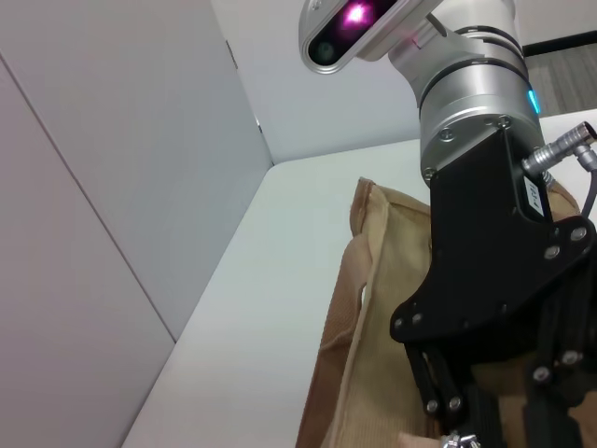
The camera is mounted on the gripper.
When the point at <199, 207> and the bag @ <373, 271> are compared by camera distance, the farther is the point at <199, 207>.
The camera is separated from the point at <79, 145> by 53.3 centimeters.
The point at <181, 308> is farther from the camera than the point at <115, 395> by 11.3 centimeters.
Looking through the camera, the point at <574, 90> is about 233.1 centimeters away.
